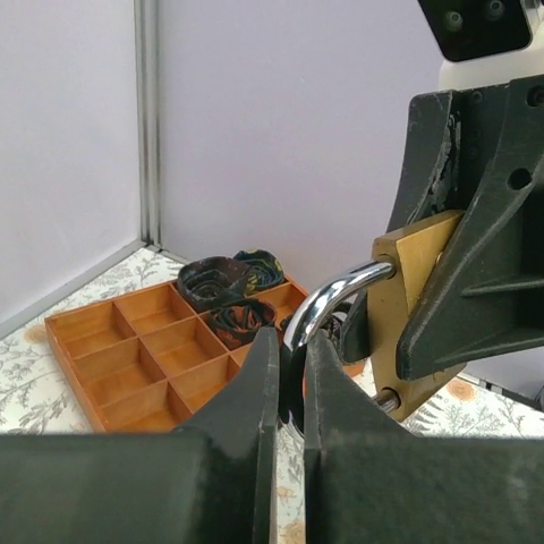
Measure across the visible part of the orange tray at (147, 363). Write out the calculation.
Real span ≈ 18.3 cm
Edge pixels: (71, 384), (219, 341)
Apparent span = sqrt((219 - 71)^2 + (384 - 341)^2) = 154 px
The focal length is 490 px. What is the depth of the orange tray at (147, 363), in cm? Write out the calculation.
Distance from the camera = focal length * real span / apparent span = 490 * 18.3 / 154 = 58.2 cm
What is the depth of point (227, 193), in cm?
82.2
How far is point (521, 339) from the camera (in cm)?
17.8
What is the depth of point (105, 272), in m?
0.802
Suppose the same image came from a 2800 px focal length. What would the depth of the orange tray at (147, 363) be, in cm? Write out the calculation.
Distance from the camera = focal length * real span / apparent span = 2800 * 18.3 / 154 = 332.7 cm
